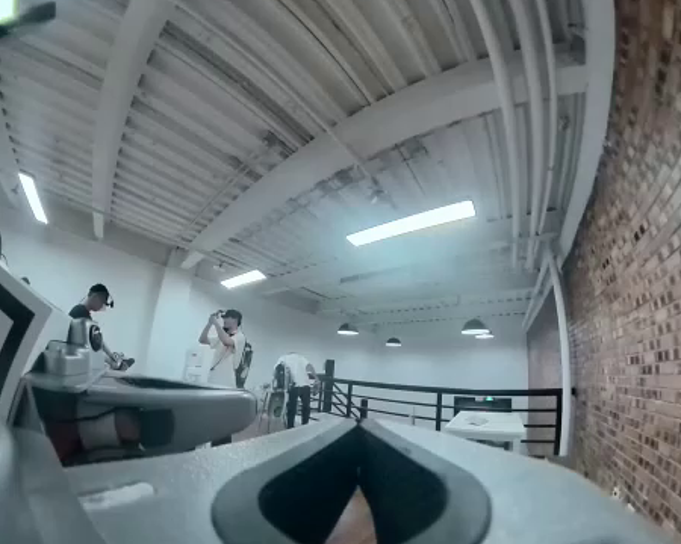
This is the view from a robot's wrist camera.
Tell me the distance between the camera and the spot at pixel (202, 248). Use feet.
10.6
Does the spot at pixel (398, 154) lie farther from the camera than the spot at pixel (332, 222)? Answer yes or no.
No
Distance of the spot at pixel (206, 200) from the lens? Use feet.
9.1
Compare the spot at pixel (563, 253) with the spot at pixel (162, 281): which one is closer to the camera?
spot at pixel (563, 253)
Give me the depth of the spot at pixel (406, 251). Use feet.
10.5
